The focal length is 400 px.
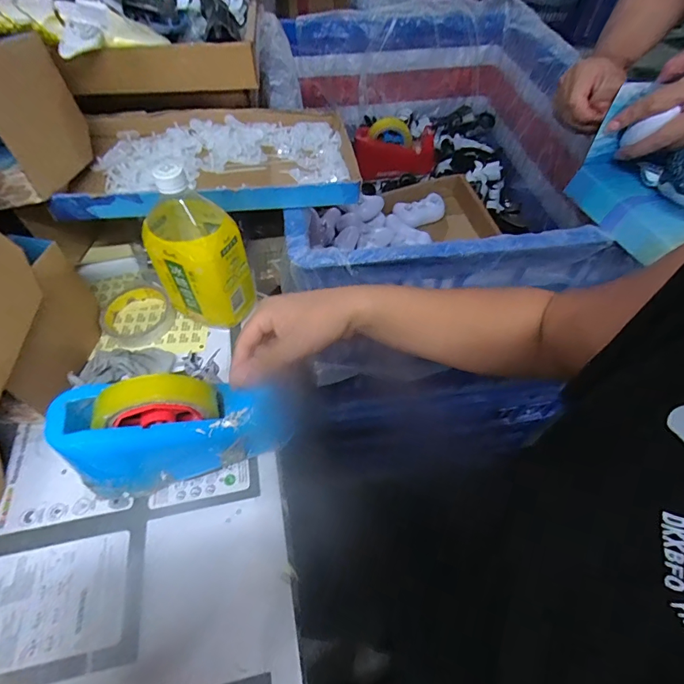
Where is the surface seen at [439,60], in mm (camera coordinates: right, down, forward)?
(250, -720, 1031)

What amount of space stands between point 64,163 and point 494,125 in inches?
40.59

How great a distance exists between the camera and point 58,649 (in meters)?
0.330

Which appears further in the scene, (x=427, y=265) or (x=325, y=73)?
(x=325, y=73)

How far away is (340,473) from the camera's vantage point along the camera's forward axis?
629mm

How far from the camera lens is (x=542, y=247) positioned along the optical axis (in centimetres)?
49.1

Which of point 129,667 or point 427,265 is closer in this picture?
point 129,667

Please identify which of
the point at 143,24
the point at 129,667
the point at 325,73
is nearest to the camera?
the point at 129,667

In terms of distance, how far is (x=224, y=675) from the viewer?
32.0 cm

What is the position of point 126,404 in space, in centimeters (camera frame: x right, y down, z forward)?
(-18.3, 5.3, 34.1)

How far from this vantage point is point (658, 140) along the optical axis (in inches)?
18.30

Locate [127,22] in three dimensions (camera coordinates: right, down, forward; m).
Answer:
(-0.278, -0.415, 0.523)

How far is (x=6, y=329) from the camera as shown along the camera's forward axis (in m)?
0.370

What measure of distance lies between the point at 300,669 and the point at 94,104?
2.334 ft

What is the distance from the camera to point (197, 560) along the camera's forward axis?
1.209 feet

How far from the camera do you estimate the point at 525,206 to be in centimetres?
97.1

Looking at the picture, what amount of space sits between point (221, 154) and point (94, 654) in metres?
0.571

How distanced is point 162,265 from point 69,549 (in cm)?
29.3

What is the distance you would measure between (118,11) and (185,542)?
64.4 centimetres

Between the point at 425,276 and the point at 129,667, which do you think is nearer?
the point at 129,667

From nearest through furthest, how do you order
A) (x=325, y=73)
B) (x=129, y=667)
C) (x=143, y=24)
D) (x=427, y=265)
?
(x=129, y=667) → (x=427, y=265) → (x=143, y=24) → (x=325, y=73)

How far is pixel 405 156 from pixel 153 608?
3.296 ft

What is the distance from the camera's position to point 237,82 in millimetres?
555
